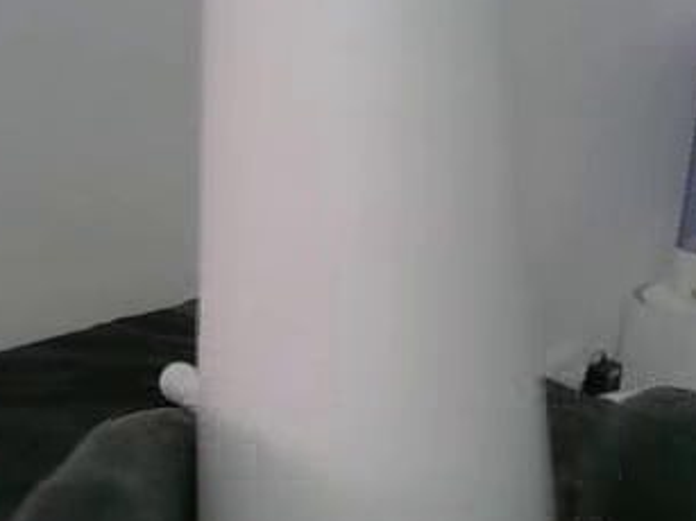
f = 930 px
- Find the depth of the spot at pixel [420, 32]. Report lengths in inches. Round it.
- Maybe 4 inches.
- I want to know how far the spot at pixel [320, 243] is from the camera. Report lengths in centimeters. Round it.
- That's 9 centimeters.
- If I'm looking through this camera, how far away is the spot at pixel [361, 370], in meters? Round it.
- Its depth is about 0.08 meters.
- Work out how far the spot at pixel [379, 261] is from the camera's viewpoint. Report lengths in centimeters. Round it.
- Depth: 8 centimeters.
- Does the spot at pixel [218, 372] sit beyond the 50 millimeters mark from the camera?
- Yes.
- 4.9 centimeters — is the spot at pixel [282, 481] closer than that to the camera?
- No.
